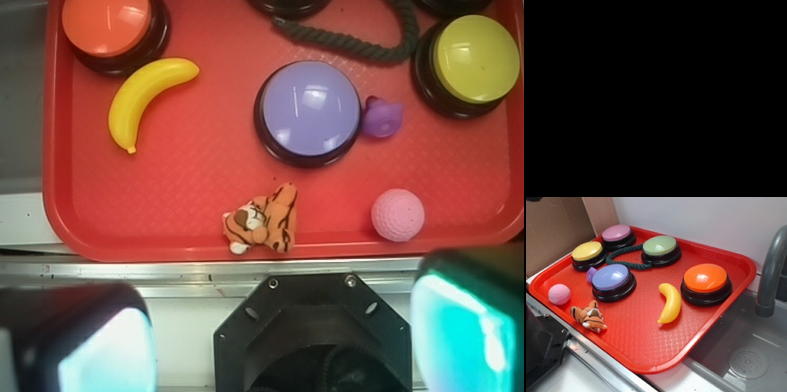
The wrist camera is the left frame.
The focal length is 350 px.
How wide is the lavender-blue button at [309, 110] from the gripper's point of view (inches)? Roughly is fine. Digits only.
3

